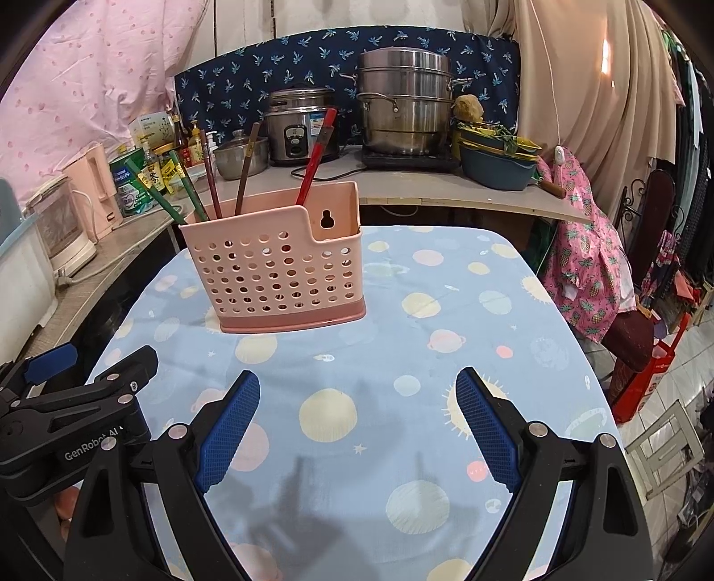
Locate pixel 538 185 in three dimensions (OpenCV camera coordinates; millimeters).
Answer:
(581, -372, 701)

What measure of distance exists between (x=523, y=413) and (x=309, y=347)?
233 mm

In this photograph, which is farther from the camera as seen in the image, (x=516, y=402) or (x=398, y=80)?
(x=398, y=80)

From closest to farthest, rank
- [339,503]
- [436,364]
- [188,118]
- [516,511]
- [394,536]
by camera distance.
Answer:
[516,511]
[394,536]
[339,503]
[436,364]
[188,118]

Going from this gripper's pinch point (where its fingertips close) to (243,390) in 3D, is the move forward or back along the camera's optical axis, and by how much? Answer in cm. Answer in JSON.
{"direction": "back", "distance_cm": 3.2}

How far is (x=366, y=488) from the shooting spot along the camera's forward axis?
7.16 inches

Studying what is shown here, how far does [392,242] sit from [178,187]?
26.21 inches

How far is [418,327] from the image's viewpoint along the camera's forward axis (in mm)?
310

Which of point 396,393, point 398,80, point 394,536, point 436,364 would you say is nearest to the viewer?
point 394,536

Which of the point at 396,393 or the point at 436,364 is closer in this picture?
the point at 396,393

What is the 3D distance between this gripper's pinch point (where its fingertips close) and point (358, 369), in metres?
0.146

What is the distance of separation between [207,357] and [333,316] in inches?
6.29

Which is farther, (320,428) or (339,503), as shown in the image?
(320,428)

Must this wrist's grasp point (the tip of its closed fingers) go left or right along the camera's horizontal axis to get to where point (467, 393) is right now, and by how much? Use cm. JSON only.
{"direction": "right", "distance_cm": 4.2}

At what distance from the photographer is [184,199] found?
66.6 cm

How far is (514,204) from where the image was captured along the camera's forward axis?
1.795ft

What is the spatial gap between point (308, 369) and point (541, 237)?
0.815 m

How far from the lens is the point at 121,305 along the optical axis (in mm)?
480

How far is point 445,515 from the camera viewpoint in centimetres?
15.7

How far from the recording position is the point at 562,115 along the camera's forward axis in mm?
669

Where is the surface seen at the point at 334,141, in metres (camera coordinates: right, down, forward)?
(-0.081, -0.516, 0.794)

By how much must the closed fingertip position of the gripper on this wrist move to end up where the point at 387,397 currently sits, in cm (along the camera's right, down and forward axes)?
(2.5, 5.4, 11.6)

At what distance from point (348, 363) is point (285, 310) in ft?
0.303

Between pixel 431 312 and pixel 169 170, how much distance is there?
1.006 metres

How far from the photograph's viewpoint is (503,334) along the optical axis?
0.292 metres

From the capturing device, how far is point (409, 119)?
0.609 metres

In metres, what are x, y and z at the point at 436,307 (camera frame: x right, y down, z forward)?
(0.095, 0.009, 0.334)
